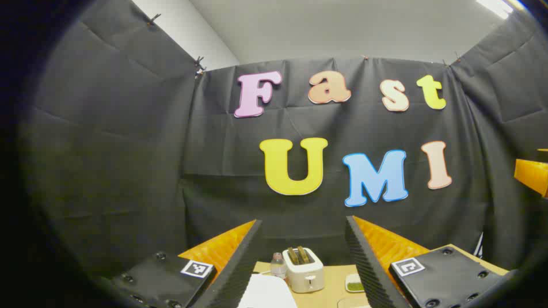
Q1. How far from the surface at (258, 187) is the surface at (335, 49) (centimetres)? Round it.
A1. 260 cm

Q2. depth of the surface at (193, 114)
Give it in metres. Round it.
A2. 1.19 m

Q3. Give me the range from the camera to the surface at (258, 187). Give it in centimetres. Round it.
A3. 100 cm

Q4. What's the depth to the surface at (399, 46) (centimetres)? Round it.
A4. 179 cm

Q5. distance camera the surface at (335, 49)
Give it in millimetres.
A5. 2282 mm

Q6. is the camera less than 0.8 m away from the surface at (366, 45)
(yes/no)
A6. no

